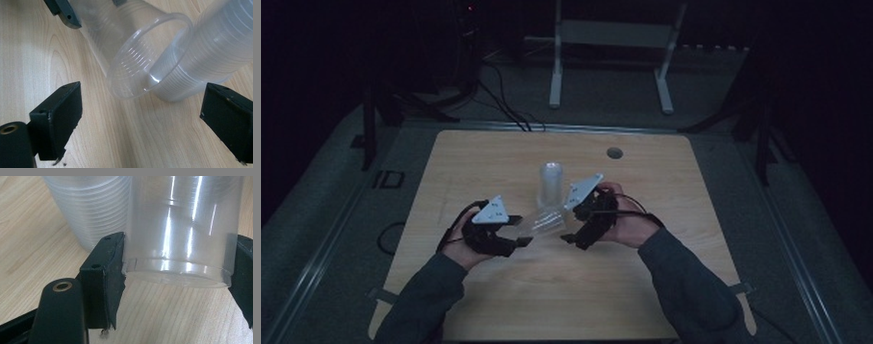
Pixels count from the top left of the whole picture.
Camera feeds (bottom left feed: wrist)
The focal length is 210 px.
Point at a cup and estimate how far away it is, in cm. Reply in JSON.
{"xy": [187, 199], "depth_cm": 7.8}
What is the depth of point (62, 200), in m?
0.158
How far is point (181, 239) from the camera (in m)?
0.076
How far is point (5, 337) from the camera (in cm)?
6.2
